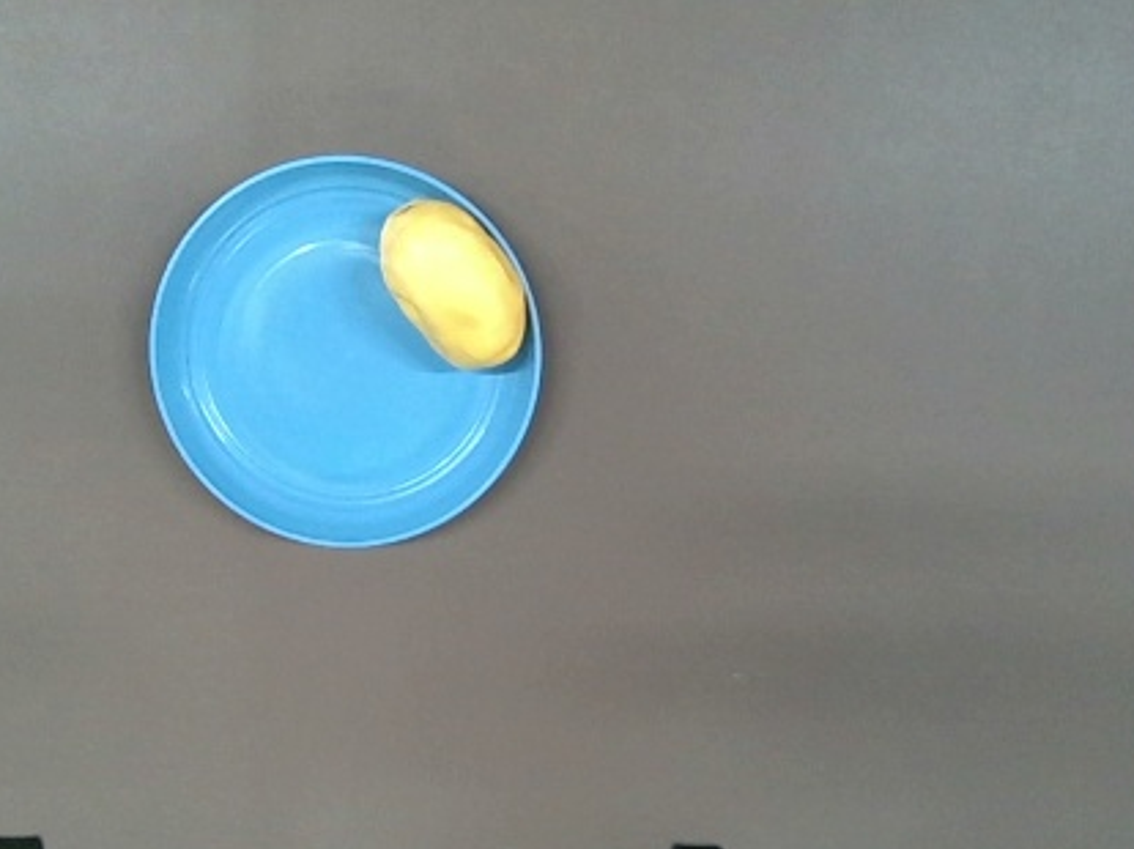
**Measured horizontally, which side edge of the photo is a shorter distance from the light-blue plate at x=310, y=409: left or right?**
left

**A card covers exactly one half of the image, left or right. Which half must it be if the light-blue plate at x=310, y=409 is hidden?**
left

